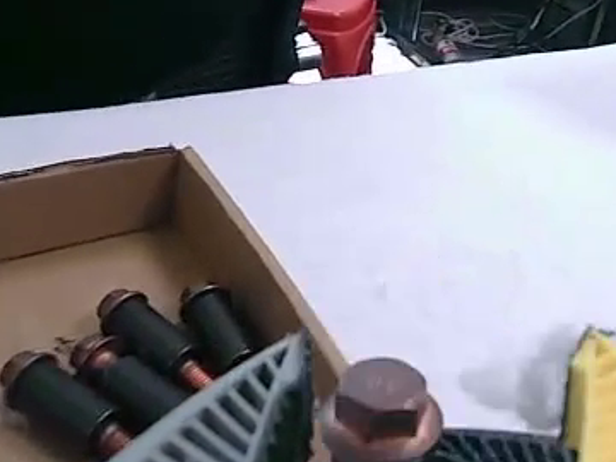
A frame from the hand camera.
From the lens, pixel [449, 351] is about 12 inches away.
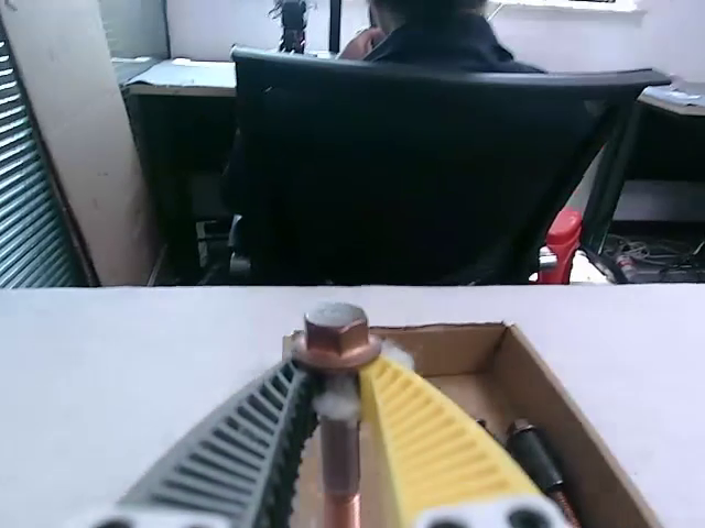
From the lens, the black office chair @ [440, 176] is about 25 inches away.
